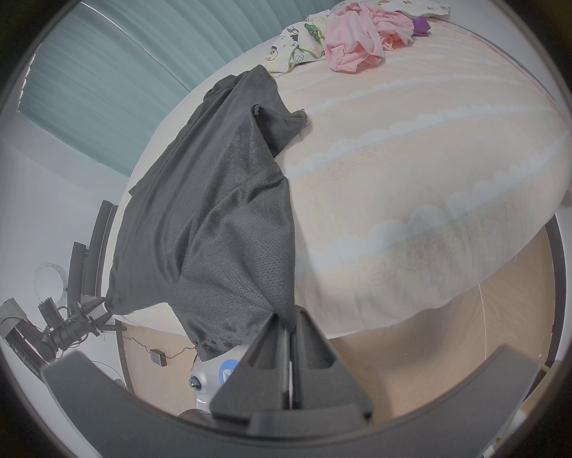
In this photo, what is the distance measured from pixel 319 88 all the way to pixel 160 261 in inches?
11.93

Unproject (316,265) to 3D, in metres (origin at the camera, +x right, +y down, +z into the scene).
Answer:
(0.020, 0.024, 0.098)

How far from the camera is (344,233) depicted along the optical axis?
96 millimetres

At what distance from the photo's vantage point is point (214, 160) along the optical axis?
0.558 ft

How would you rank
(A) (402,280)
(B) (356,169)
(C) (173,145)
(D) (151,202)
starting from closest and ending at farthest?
(A) (402,280)
(B) (356,169)
(D) (151,202)
(C) (173,145)

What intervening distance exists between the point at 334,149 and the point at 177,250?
18.1cm

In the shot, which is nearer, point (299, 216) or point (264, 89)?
point (299, 216)

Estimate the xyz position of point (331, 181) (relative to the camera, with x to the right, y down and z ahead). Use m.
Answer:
(0.034, -0.036, 0.110)

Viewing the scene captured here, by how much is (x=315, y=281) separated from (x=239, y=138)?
13.8 centimetres

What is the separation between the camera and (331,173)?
0.111 metres

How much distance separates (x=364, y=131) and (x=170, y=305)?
267 millimetres

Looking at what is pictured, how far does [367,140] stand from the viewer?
107 mm

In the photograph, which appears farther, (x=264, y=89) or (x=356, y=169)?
(x=264, y=89)

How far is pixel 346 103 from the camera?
0.424ft

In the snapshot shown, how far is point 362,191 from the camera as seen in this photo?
98 millimetres

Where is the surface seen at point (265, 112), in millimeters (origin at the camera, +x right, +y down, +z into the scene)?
(-19, -113, 128)

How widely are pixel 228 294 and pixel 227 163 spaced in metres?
0.115

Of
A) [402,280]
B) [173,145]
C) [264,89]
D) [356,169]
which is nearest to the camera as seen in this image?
[402,280]

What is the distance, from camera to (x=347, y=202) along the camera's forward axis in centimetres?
10.0

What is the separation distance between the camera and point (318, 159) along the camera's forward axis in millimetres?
120

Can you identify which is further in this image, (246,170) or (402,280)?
(246,170)

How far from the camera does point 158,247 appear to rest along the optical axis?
0.550 ft
